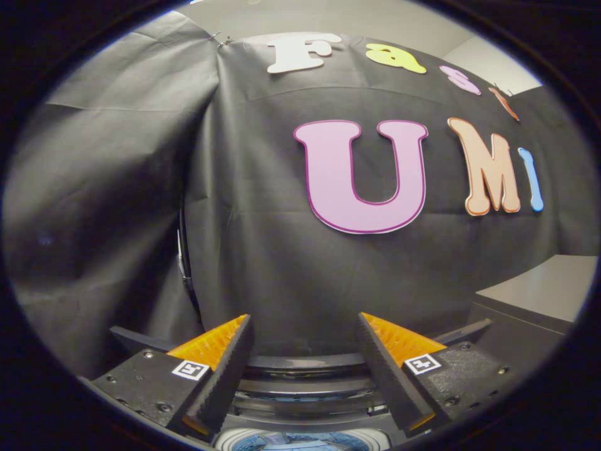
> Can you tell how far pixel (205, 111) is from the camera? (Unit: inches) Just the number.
14.4
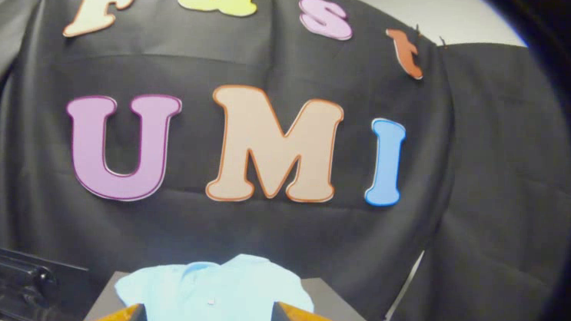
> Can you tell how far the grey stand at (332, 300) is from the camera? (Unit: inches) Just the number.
13.1
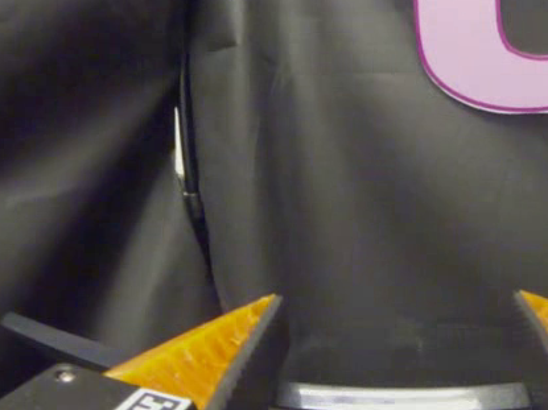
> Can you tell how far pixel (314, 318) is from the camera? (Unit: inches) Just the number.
21.2
